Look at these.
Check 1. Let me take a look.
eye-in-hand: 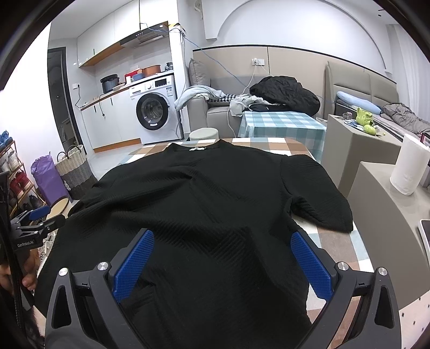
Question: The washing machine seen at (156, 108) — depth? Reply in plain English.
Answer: The z-distance from the camera to the washing machine seen at (156, 108) is 180 centimeters.

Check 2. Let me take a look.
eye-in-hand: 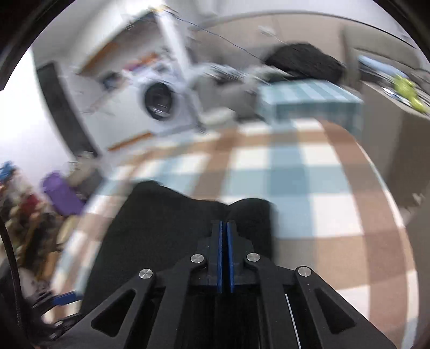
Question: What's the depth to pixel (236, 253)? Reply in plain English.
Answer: Looking through the camera, pixel (236, 253) is about 8 centimeters away.

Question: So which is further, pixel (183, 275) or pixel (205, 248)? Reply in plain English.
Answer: Depth comparison of pixel (183, 275) and pixel (205, 248): the farther is pixel (205, 248).

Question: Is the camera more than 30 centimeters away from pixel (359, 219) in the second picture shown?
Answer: no

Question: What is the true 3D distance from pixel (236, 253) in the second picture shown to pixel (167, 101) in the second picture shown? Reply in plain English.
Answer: Pixel (236, 253) in the second picture shown and pixel (167, 101) in the second picture shown sit about 199 centimeters from each other.

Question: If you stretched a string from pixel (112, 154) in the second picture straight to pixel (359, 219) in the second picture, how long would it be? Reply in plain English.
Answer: The vector from pixel (112, 154) in the second picture to pixel (359, 219) in the second picture has a length of 313 centimeters.

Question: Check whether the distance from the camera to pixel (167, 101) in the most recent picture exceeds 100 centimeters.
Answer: yes

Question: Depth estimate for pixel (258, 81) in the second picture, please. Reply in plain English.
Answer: The camera sees pixel (258, 81) in the second picture at a depth of 116 centimeters.

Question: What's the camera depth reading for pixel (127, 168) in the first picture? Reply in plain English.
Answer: Pixel (127, 168) in the first picture has a depth from the camera of 44 centimeters.

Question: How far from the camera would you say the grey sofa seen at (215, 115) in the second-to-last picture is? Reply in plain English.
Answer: Looking through the camera, the grey sofa seen at (215, 115) in the second-to-last picture is about 164 centimeters away.

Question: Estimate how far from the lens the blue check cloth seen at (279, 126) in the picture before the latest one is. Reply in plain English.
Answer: The distance from the camera to the blue check cloth seen at (279, 126) in the picture before the latest one is 101 centimeters.

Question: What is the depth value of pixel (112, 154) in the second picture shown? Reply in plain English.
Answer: Looking through the camera, pixel (112, 154) in the second picture shown is about 240 centimeters away.

